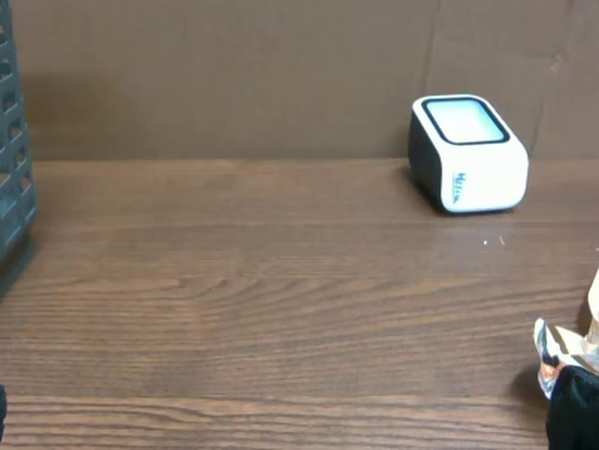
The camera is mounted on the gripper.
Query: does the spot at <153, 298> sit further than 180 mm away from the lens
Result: yep
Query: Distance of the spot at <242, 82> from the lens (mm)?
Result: The distance between the lens and the spot at <242, 82> is 591 mm.
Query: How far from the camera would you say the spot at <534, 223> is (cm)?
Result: Along the camera's viewing axis, the spot at <534, 223> is 49.6 cm out.
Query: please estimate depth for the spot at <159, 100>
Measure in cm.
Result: The depth of the spot at <159, 100> is 60.1 cm.
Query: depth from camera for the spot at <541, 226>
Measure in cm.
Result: The z-distance from the camera to the spot at <541, 226> is 49.1 cm.
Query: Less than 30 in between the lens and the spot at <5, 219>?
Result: yep
